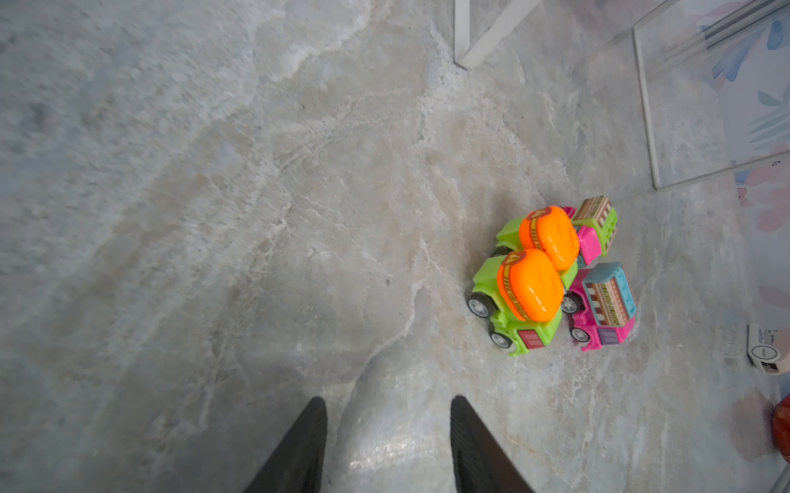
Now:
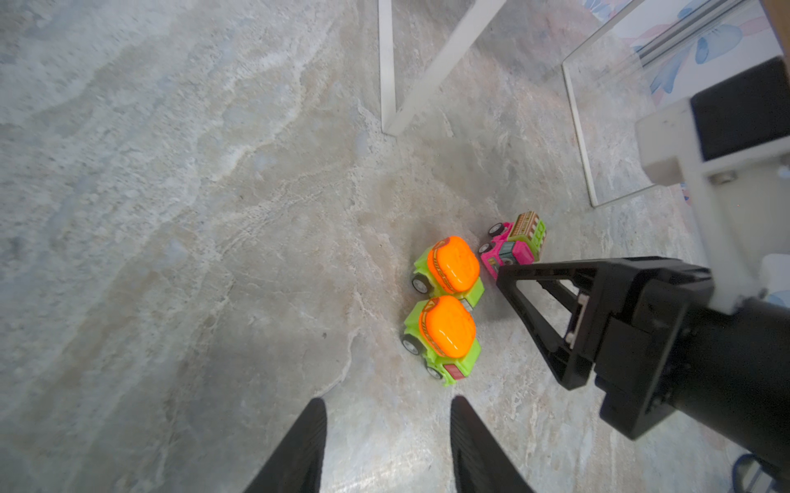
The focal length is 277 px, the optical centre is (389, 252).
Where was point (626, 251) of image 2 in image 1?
[684, 242]
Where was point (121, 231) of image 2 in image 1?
[167, 120]
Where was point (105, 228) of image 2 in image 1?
[148, 113]
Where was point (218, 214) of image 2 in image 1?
[277, 121]
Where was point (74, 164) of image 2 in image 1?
[112, 28]
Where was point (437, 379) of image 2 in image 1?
[503, 349]
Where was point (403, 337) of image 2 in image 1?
[470, 296]
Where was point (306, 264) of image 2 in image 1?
[371, 198]
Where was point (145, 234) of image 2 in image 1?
[194, 129]
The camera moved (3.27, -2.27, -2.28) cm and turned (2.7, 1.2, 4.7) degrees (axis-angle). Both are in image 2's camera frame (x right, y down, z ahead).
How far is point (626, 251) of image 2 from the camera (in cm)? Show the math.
Same point in image 1: (684, 242)
Lens distortion: small
With the camera's turn undone = (684, 242) rotated by (-2.7, -1.2, -4.7) degrees = (670, 232)
Parallax in x = 670 − 626 = 44 px
Pixels from centre = 670 − 389 = 281 px
Depth = (focal length × move right − pixels from centre × move ahead) / parallax = (277 × 3.27 − 281 × (-2.28)) / 44 = (905.79 − (-640.68)) / 44 = 1546.47 / 44 = 35.1 cm
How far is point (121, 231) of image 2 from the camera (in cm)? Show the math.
Same point in image 1: (167, 120)
Lens distortion: small, but non-square pixels can throw off triangulation
Depth by eye ≈ 11.7 cm
